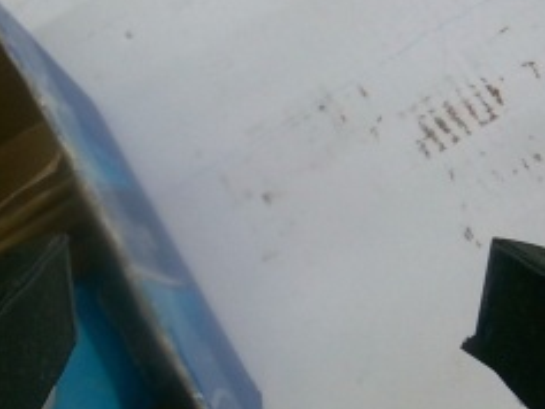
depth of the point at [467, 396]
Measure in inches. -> It's about 14.0 in away.
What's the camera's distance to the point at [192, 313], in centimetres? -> The depth is 25.6 cm.
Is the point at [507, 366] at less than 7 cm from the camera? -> No.
